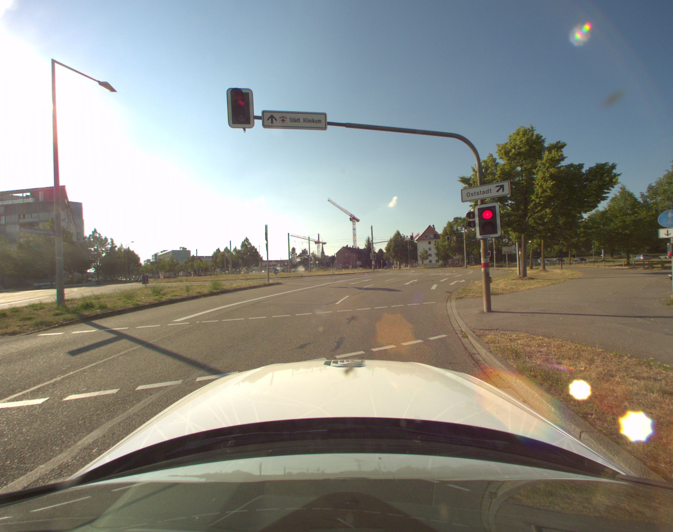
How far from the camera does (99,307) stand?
9015 mm

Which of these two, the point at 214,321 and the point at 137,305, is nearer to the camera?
the point at 214,321

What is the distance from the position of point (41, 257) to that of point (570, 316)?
71.1 meters

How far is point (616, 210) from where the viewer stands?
90.5 feet

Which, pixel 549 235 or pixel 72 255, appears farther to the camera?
pixel 72 255

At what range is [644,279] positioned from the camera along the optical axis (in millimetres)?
12654

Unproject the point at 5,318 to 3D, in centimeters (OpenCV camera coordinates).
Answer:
(-1059, 169, 795)

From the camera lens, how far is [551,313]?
262 inches

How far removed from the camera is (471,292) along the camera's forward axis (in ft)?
38.0

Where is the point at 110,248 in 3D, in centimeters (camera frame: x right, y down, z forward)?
(-5329, -374, 5810)

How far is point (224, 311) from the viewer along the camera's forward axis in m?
8.81

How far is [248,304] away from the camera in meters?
10.6

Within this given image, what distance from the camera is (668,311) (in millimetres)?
6041

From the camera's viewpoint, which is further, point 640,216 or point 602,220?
point 602,220

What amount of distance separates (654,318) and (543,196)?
10.3 meters

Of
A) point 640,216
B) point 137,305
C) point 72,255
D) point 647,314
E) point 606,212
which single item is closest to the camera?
point 647,314

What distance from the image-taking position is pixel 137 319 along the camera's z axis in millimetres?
7861

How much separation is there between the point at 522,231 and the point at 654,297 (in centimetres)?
866

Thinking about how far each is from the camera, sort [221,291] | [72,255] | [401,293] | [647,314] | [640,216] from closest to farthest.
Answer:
1. [647,314]
2. [401,293]
3. [221,291]
4. [640,216]
5. [72,255]

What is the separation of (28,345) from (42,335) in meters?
1.30

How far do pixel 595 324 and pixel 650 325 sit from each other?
0.87m

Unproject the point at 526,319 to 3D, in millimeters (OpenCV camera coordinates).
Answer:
(4635, 1342, 6281)

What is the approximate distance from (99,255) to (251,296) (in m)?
64.8
